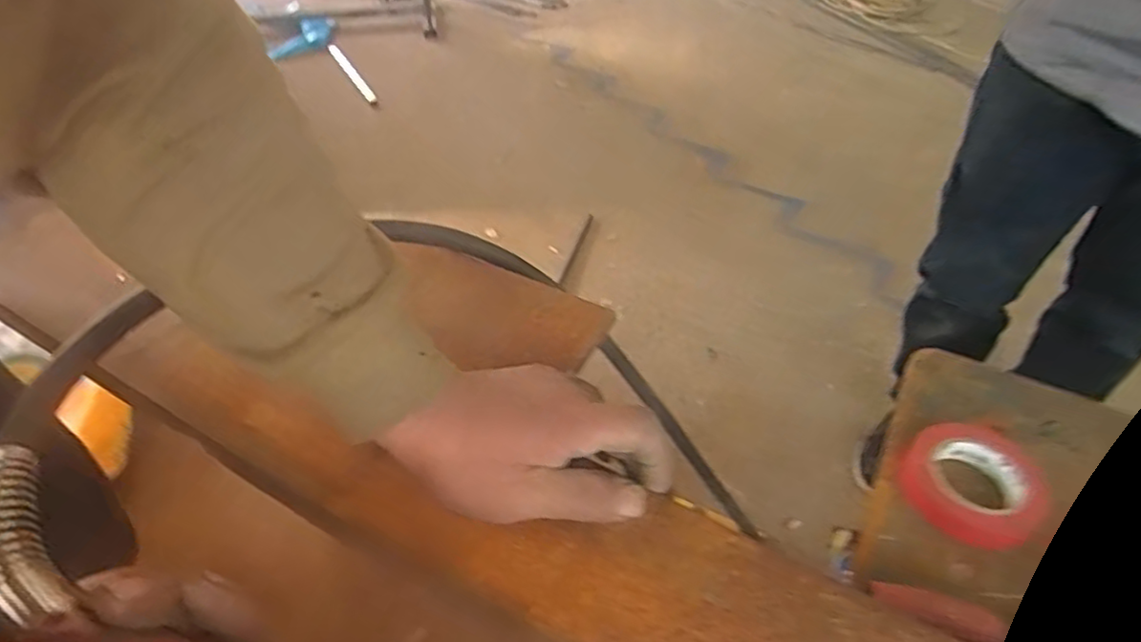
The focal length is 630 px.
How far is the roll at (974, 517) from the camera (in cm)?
38.2
